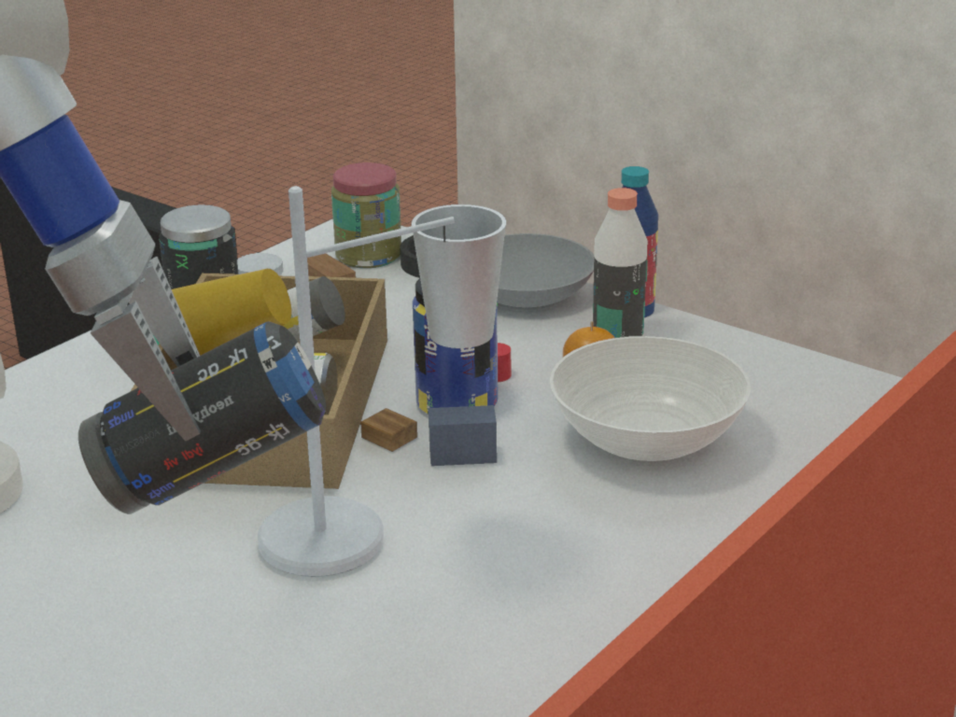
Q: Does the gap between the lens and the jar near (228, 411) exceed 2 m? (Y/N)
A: N.
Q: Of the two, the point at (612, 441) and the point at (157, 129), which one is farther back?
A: point at (157, 129)
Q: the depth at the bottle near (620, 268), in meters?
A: 1.61
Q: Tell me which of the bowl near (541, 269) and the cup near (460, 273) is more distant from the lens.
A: bowl
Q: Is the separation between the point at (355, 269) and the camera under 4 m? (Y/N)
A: Y.
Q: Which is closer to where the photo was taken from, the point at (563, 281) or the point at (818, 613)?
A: point at (818, 613)
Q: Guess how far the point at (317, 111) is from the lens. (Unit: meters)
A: 4.78
